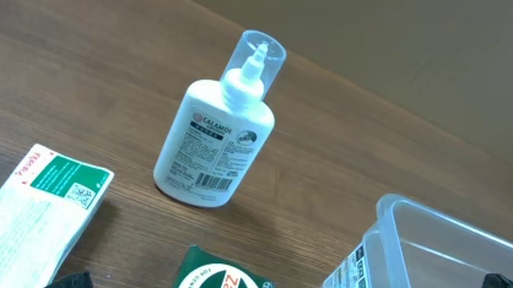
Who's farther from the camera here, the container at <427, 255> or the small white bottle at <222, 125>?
the container

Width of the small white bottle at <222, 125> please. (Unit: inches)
about 2.4 in

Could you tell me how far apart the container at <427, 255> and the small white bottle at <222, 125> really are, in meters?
about 0.182 m

